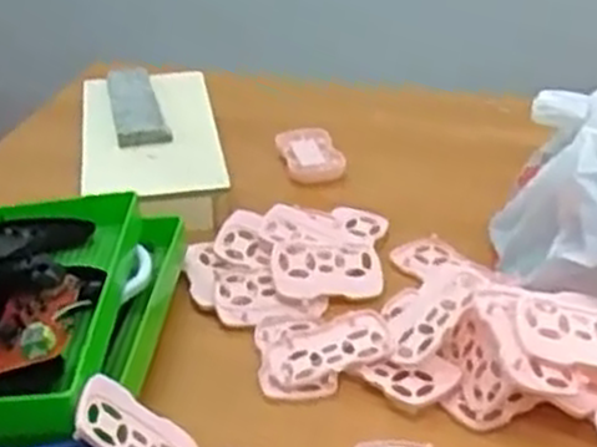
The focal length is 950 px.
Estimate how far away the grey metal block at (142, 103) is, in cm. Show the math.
Edge pixels: (129, 68), (146, 145)
Actual size ≈ 8.3 cm
Size in the image = √((146 − 129)² + (145 − 68)²) = 79 px
Depth = focal length × actual size / size in the image = 950 × 8.3 / 79 = 99.8 cm
